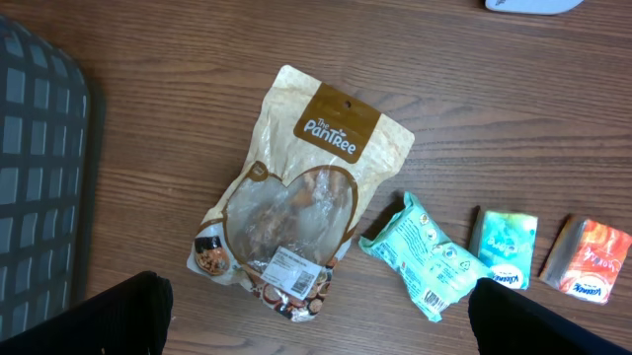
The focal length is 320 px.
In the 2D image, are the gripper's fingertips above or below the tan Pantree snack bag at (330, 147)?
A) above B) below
B
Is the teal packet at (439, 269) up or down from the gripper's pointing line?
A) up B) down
B
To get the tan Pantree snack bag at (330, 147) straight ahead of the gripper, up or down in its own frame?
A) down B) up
A
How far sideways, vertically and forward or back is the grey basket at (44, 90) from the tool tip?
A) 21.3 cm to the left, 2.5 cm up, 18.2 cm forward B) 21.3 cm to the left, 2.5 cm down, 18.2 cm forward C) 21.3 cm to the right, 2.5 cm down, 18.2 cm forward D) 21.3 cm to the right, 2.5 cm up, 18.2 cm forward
A
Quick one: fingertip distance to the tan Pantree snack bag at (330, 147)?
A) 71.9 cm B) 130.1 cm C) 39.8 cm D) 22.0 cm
D
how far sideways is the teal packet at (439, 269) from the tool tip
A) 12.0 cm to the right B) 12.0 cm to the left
A
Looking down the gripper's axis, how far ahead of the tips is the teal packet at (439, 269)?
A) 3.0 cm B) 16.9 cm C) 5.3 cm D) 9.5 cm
B
